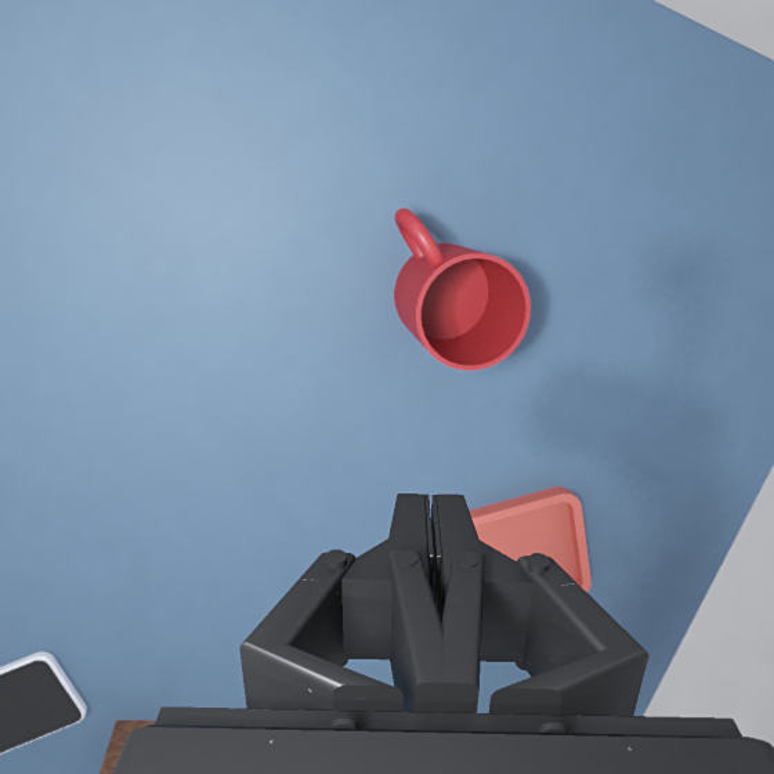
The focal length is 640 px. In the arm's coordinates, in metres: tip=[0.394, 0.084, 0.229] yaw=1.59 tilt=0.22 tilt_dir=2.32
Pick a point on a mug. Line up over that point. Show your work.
Mug: at (459, 300)
Where the gripper would land: (335, 315)
Gap right in the image ≈ 0.089 m
Gap up in the image ≈ 0.010 m
Image right, in the arm's axes = (cos(yaw), sin(yaw)) = (cos(1.59), sin(1.59)) = (-0.019, 1.000)
Image up, in the arm's axes = (-sin(yaw), cos(yaw)) = (-1.000, -0.019)
Move = gap right × image right + gap up × image up = 0.089 × (-0.019, 1.000) + 0.010 × (-1.000, -0.019) = (-0.012, 0.089) m
Goal = tip + move = (0.394, 0.084) + (-0.012, 0.089) = (0.382, 0.173) m
Length of the move = √((-0.012)² + 0.089²) = 0.090 m
Lined up before moving (within 0.02 m)? 0.090 ≥ 0.02, so no
